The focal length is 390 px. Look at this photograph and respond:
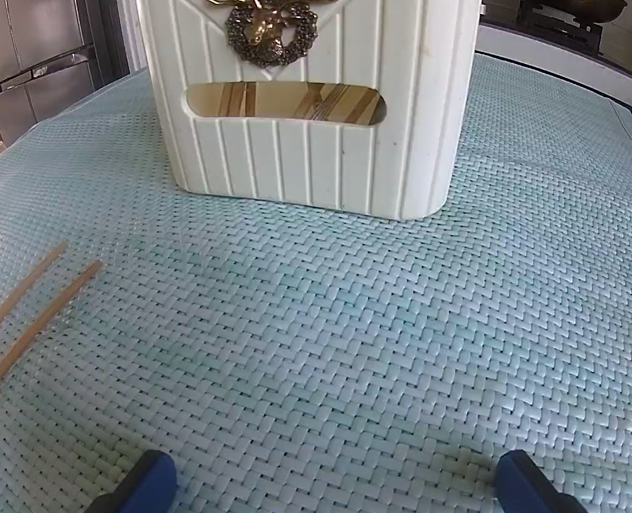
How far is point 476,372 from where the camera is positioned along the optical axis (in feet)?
0.41

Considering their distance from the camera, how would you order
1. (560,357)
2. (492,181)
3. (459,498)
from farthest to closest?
(492,181) > (560,357) > (459,498)

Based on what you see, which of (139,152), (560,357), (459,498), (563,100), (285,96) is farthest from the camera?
(563,100)

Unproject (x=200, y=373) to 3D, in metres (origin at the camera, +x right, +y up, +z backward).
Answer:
(-0.042, -0.040, -0.129)

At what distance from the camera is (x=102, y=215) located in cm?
21.5

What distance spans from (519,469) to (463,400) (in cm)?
3.7

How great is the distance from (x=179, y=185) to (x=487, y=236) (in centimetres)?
17.2

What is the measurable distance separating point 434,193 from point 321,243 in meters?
0.06

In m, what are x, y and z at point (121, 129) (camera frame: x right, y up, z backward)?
(-0.186, 0.132, -0.329)

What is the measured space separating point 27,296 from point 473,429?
219 mm

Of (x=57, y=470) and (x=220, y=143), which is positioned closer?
(x=57, y=470)

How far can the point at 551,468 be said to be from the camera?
3.73 inches

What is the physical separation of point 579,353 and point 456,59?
0.425 ft

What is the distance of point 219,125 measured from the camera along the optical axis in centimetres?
18.0

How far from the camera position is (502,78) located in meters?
0.44

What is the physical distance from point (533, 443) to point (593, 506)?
1.28 inches

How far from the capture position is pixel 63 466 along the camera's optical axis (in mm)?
100

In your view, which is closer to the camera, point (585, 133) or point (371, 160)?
point (371, 160)

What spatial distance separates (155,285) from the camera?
163 millimetres

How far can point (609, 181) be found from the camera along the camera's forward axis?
0.25m

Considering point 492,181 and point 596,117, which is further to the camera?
point 596,117

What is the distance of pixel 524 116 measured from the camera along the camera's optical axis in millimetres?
332

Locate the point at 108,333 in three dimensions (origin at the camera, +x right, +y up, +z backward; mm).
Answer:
(-88, -28, -144)
